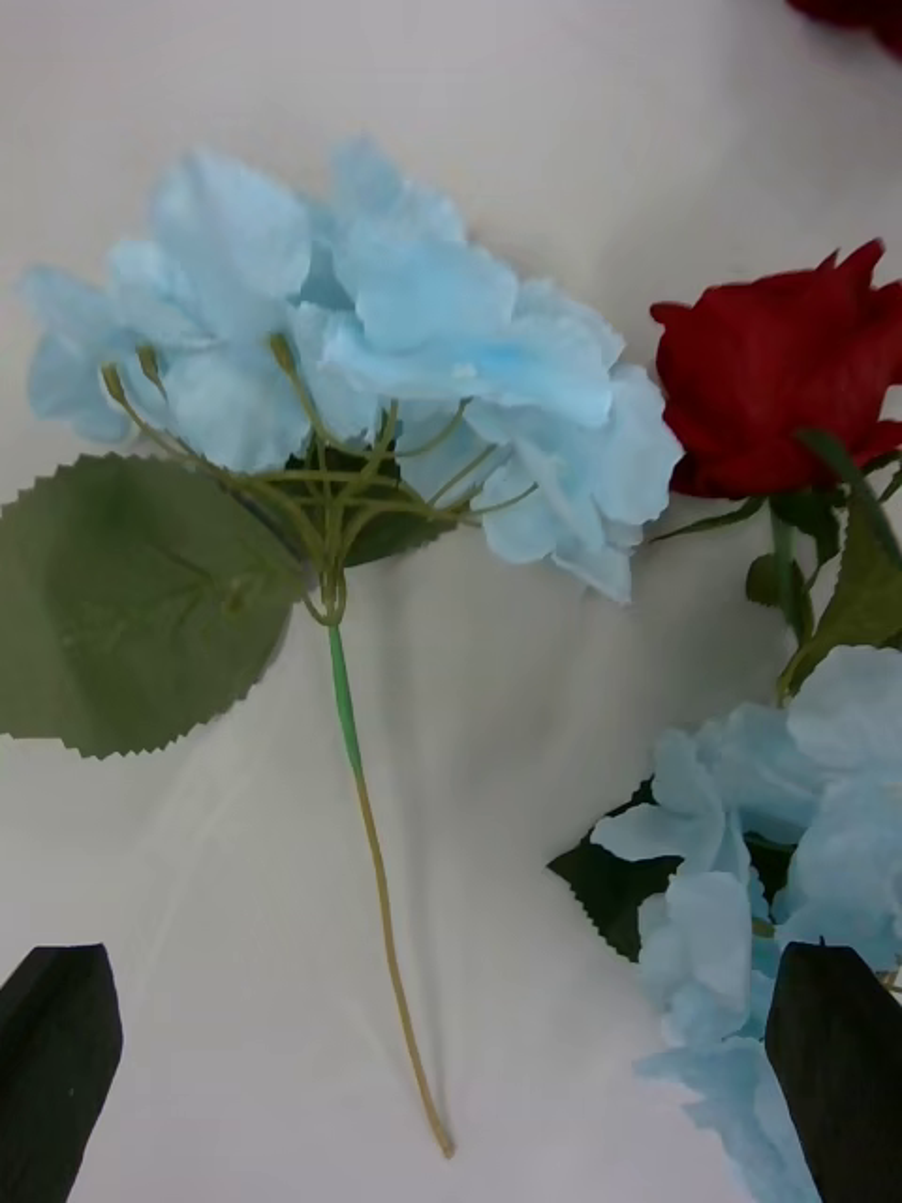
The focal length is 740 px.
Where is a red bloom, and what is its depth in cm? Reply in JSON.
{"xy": [780, 397], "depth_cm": 19.3}
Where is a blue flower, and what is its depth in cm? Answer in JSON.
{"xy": [357, 358], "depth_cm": 15.3}
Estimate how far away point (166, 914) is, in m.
0.244
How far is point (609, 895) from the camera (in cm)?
25.6
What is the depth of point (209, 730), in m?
0.241
